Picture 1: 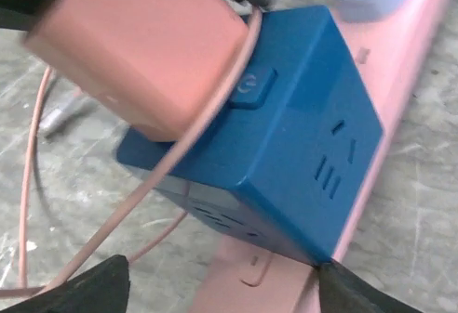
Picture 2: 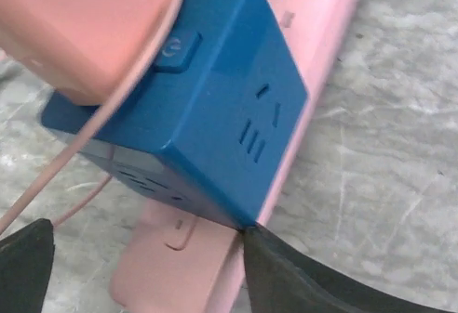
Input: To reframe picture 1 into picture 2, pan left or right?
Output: right
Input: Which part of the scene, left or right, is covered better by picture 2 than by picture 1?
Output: right
